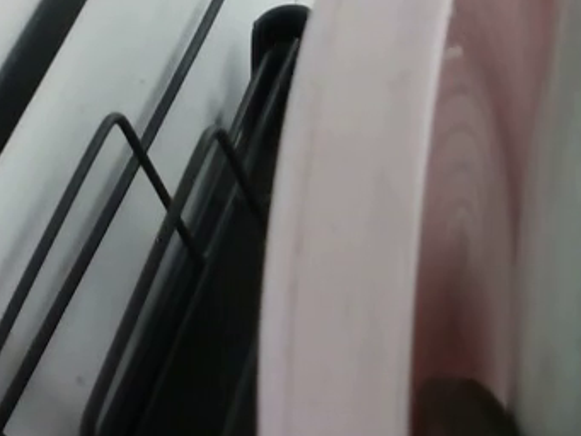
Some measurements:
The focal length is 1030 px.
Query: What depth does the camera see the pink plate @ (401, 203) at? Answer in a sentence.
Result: The pink plate @ (401, 203) sits 0.098 meters from the camera.
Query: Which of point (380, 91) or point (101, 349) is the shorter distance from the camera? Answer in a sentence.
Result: Of point (101, 349) and point (380, 91), the one nearer the lens is point (380, 91).
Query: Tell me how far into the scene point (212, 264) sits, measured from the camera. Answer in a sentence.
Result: Point (212, 264) lies at roughly 0.282 meters from the camera.
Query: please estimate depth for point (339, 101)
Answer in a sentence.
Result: From where the picture was taken, point (339, 101) is about 0.105 meters away.
